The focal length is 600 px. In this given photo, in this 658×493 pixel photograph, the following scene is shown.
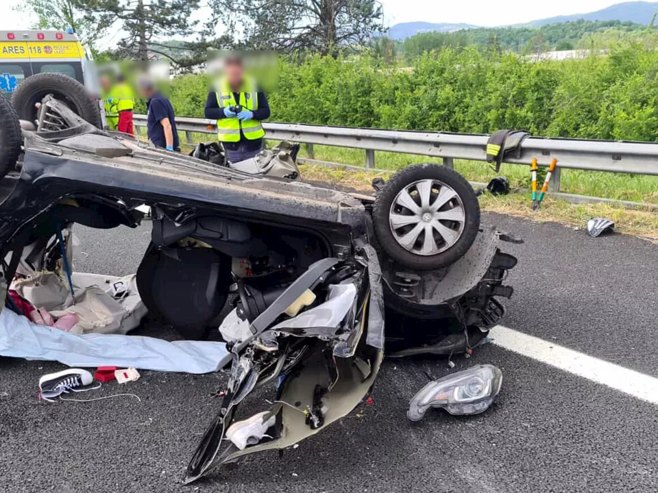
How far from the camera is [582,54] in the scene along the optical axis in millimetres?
9301

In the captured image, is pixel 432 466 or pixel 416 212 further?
pixel 416 212

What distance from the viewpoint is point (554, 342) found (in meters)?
3.43

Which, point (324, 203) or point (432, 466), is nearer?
point (432, 466)

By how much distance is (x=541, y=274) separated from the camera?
4559mm

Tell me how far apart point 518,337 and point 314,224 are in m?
1.48

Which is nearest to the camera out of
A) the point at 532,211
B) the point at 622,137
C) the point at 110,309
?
the point at 110,309

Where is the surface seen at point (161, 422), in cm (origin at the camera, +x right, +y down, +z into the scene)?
(-78, 82, 280)

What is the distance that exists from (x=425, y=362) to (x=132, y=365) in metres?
1.61

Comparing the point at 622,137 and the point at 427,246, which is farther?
the point at 622,137

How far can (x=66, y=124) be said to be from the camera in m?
3.88

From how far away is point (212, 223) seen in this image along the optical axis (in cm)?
295

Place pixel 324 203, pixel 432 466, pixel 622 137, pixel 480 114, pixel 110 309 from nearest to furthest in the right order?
pixel 432 466 < pixel 324 203 < pixel 110 309 < pixel 622 137 < pixel 480 114

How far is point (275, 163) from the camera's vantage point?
391 centimetres

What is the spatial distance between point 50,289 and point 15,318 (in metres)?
0.60

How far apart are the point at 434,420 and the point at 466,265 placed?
90cm

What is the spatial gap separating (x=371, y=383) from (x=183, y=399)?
40.9 inches

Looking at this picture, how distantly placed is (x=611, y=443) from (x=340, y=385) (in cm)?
114

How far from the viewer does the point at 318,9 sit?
15.4 meters

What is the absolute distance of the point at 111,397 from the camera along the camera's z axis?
305 cm

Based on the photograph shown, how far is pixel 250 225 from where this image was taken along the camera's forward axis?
9.89 feet

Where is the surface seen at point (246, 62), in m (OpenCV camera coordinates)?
(-0.90, -2.01, 6.54)

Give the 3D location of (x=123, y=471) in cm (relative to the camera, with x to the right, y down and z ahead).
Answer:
(-83, 91, 243)
